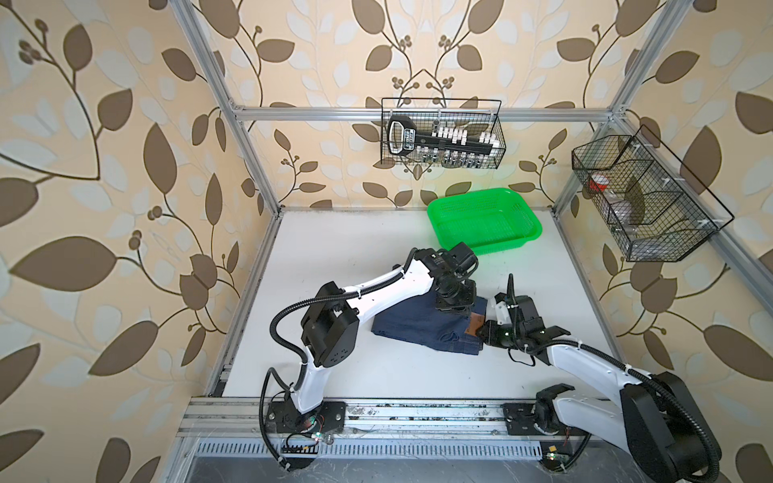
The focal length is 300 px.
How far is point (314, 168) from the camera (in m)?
1.117
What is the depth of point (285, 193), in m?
1.215
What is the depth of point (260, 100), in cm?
91.6
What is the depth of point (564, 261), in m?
1.081
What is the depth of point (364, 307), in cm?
50.0
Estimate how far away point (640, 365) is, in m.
0.845
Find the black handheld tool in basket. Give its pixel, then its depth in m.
(403, 138), 0.867 m
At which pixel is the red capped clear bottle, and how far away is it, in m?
(599, 182), 0.824 m
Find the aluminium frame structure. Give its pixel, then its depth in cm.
(731, 247), 58.7 cm
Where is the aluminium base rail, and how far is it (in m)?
(219, 428), 0.741 m
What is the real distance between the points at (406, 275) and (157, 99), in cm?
69.0
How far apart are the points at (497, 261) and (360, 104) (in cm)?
70.4
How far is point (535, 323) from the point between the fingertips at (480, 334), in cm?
22.5
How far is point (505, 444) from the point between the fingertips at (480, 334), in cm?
27.3
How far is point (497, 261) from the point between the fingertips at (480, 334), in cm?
28.8
